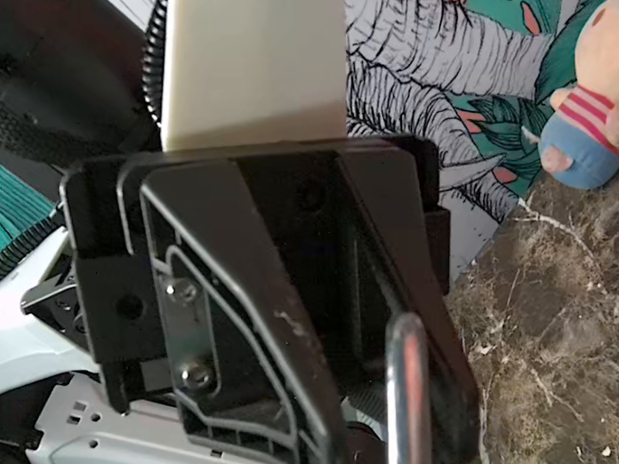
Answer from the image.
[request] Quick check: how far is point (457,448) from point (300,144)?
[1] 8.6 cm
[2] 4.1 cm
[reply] 1
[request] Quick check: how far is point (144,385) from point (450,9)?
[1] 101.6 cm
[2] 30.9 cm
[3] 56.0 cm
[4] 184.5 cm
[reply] 3
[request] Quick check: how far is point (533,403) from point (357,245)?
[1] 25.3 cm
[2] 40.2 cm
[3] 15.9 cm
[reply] 2
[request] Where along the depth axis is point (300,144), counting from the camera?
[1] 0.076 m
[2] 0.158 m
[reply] 2
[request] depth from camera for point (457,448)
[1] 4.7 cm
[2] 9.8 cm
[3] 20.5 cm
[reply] 2
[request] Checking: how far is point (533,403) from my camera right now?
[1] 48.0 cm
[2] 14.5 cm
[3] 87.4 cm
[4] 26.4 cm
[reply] 1
